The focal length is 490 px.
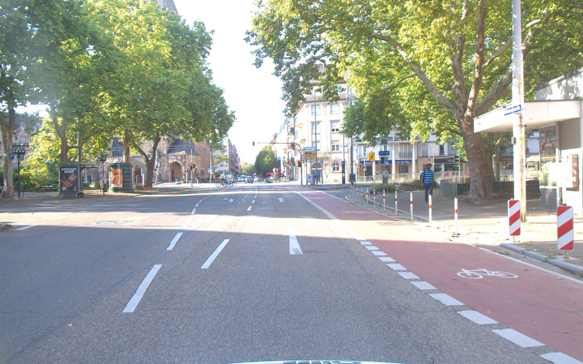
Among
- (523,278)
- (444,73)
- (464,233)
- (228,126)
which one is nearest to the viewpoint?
(523,278)

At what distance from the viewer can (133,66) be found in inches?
1585

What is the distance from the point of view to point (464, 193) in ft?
75.4

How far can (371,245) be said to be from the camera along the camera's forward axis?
34.5 ft

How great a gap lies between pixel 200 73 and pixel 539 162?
133 ft

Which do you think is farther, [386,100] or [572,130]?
[386,100]

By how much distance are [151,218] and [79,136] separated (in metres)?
31.6

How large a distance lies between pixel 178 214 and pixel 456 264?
12160mm

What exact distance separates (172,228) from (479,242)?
313 inches

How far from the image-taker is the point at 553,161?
17593 mm

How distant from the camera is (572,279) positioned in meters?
7.16

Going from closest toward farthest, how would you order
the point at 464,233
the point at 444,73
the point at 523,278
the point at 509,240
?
the point at 523,278 → the point at 509,240 → the point at 464,233 → the point at 444,73

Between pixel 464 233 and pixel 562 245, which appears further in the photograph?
pixel 464 233

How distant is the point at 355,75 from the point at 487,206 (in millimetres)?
28989

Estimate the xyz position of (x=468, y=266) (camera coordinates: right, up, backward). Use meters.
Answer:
(2.87, -1.39, -8.19)

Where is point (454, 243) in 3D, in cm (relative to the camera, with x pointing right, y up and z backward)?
(350, -135, -1082)

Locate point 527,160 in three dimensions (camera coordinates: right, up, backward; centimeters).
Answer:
(662, 52, -1405)

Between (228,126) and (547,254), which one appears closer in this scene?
(547,254)

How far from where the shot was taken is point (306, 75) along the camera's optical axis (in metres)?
26.6

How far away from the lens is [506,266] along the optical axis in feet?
27.1

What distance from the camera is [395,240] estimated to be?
445 inches

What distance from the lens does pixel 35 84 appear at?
2799 centimetres

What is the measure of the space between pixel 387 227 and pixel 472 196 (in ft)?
29.8
